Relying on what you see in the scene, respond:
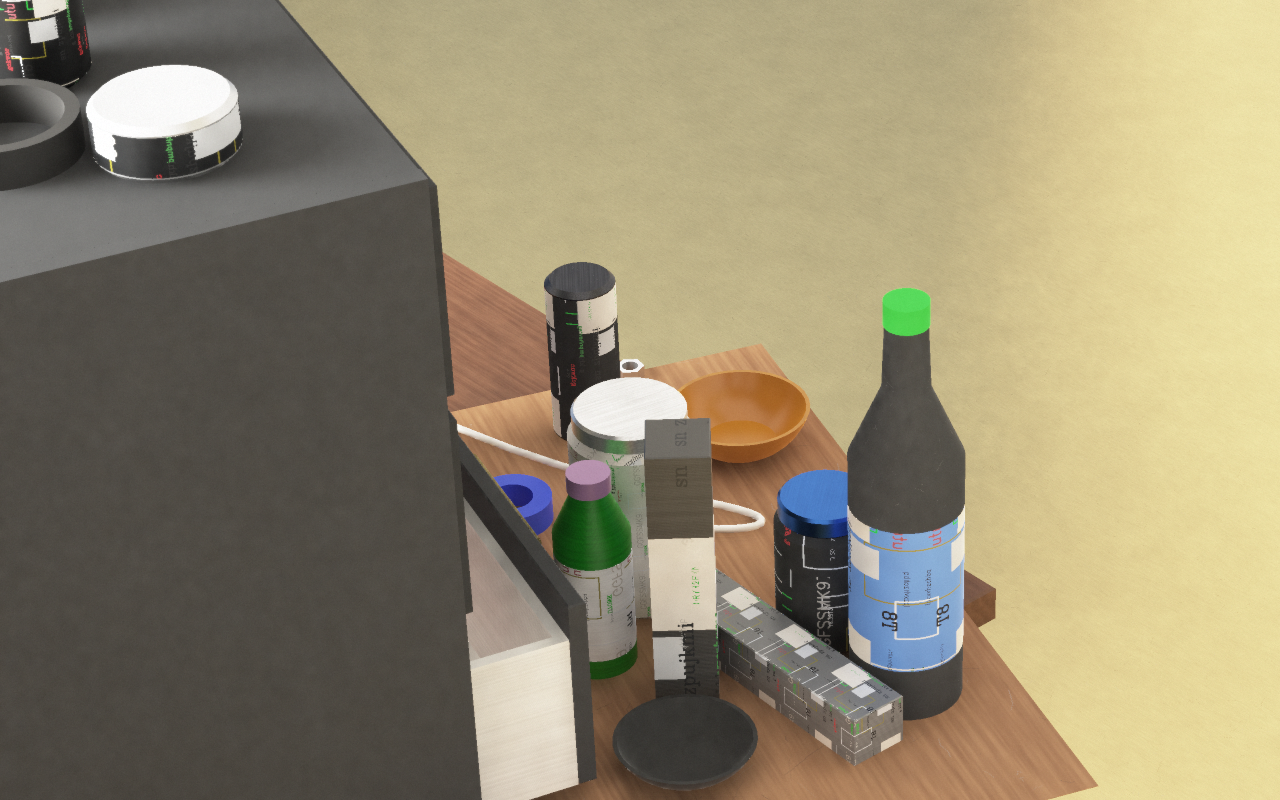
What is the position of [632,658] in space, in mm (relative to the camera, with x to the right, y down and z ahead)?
(-5, 176, 2212)

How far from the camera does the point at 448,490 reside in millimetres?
1906

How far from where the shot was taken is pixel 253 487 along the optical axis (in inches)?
72.75

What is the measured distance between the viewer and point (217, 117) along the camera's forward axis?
70.94 inches

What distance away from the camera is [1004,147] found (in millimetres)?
4389

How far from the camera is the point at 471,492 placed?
2149mm

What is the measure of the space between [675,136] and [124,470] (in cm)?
270.1

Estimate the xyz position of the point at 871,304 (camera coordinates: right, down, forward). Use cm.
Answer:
(28.9, -11.9, 405.1)

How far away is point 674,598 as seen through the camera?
211.9 cm

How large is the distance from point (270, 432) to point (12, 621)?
17.9 centimetres

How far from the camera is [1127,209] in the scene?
4229 millimetres

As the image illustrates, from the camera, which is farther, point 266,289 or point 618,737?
point 618,737

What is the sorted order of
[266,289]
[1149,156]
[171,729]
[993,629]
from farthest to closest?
[1149,156]
[993,629]
[171,729]
[266,289]

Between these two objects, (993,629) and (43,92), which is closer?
(43,92)

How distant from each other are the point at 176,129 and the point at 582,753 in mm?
520

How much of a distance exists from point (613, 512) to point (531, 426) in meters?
0.337

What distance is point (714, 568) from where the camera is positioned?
2.106m
